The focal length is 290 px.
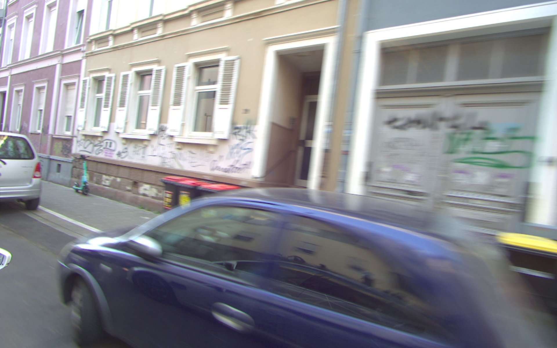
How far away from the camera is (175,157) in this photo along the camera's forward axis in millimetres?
7472

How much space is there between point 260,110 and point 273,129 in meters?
0.47

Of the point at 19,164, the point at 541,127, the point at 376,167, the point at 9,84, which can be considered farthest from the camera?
the point at 9,84

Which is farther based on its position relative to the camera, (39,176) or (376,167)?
(39,176)

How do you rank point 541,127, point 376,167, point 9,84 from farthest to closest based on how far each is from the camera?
point 9,84
point 376,167
point 541,127

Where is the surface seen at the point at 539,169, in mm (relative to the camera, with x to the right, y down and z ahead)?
(3351, -153, 3690)

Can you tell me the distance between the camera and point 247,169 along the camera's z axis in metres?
6.20

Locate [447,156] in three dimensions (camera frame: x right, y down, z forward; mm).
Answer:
(2541, -375, 4347)

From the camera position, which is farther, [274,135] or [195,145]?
[195,145]

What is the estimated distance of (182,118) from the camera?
24.1 feet

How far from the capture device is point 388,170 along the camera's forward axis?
15.8 feet

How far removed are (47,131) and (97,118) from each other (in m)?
3.28

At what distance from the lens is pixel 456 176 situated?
428 cm

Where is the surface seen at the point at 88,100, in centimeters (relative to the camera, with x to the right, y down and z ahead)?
(-681, -277, 1018)

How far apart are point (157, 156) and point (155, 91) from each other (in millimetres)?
1791

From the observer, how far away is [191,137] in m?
7.06

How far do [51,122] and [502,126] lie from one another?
48.3 ft

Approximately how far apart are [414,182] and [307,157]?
3.83m

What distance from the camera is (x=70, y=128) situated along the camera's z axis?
38.5 feet

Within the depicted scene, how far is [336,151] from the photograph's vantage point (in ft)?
16.7

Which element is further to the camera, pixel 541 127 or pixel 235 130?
pixel 235 130

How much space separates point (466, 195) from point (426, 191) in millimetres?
533

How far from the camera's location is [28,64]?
13408 mm
